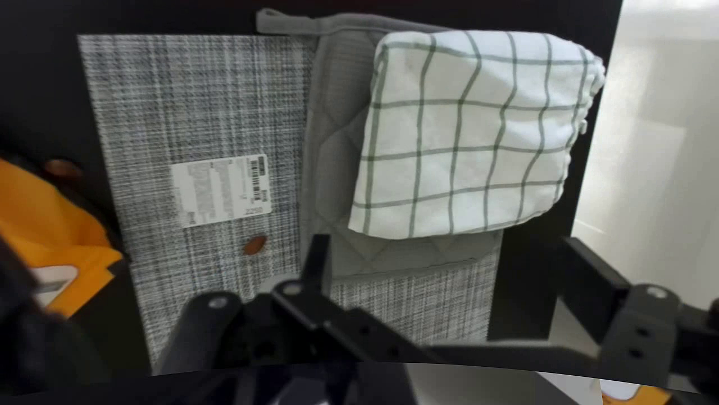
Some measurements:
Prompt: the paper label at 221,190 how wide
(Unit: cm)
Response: 4.3 centimeters.

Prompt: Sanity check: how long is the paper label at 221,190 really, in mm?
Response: 60 millimeters.

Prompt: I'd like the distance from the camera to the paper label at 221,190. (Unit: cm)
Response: 27.2 centimeters.

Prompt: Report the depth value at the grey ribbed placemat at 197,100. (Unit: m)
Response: 0.247 meters.

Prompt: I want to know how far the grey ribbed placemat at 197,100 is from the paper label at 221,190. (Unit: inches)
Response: 2.3 inches.

